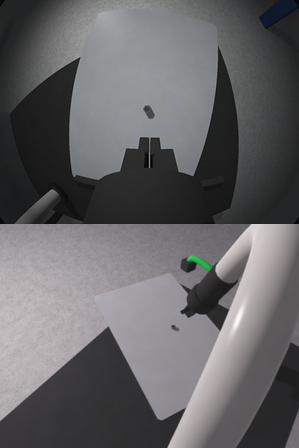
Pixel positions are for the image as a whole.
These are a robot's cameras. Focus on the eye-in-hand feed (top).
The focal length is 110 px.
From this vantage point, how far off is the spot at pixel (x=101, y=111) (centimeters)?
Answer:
21.0
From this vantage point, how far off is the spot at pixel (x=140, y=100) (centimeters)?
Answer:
20.4
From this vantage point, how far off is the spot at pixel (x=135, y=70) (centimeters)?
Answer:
20.0
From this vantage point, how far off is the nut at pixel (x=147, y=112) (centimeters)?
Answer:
19.7
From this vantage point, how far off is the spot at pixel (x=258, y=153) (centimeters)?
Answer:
101.0
